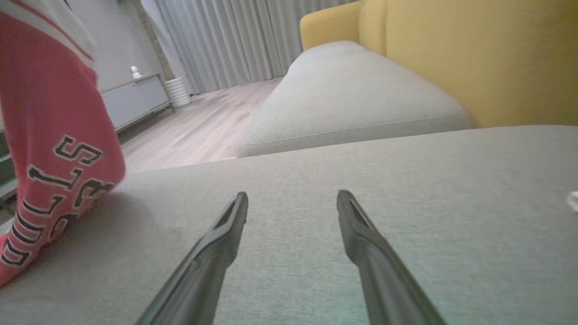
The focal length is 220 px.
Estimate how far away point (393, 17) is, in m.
1.063
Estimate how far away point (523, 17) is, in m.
0.335
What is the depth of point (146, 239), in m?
0.238
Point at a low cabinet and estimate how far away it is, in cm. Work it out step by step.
Position in the image: (131, 99)
Opposite edges: (130, 83), (143, 117)
Span in pixels = √((143 − 130)² + (117 − 83)²) = 36 px
Actual span ≈ 35.4 cm
Depth = focal length × actual span / span in pixels = 220 × 35.4 / 36 = 216.3 cm
